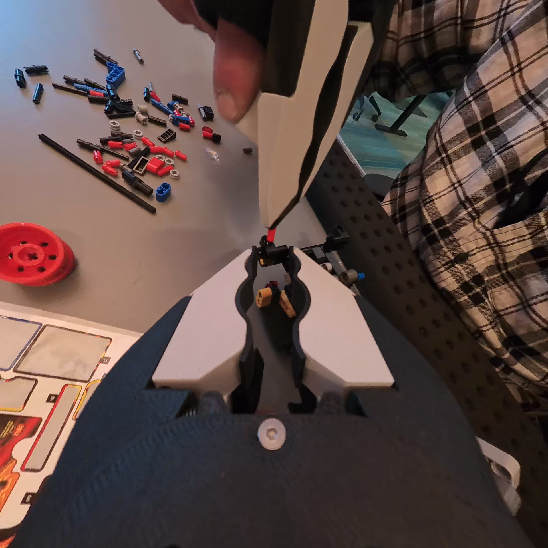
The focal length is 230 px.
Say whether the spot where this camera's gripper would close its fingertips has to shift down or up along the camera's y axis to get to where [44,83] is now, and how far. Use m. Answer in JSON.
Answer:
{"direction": "up", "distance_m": 0.146}

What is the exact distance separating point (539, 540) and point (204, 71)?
0.555 metres

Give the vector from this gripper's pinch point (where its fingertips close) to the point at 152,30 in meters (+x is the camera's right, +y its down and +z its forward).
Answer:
(-0.159, -0.303, 0.149)

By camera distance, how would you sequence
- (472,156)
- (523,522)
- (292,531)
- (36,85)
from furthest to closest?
(472,156) > (36,85) > (523,522) > (292,531)

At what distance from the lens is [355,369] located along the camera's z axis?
66 mm

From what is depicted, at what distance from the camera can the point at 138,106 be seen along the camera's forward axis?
0.218 metres

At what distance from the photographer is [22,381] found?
0.110m

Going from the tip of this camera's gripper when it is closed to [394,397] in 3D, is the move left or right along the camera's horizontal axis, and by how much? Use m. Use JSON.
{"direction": "right", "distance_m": 0.031}

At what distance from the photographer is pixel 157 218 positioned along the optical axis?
0.589ft

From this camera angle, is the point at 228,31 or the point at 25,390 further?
the point at 25,390

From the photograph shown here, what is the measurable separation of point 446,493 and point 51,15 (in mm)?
447

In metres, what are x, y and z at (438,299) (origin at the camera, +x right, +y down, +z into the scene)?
(0.173, 0.027, 0.242)

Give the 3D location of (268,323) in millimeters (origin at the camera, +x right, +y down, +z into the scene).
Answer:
(-4, 37, 173)

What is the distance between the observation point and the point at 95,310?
5.33 inches

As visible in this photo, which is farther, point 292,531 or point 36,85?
point 36,85

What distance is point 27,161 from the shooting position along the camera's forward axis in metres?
0.159

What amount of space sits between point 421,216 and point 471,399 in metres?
0.181

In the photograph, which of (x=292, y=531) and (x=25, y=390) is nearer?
(x=292, y=531)

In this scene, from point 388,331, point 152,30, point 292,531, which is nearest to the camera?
point 292,531

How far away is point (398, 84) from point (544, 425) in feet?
1.658

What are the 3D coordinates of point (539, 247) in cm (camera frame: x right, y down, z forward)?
(23.3, -2.3, 20.2)

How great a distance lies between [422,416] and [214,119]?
1.039 ft

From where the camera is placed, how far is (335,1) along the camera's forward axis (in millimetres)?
79

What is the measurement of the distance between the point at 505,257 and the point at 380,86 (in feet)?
0.872

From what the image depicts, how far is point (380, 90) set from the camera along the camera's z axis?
31.7cm

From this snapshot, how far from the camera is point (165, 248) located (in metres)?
0.171

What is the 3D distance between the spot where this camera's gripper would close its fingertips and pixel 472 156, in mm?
225
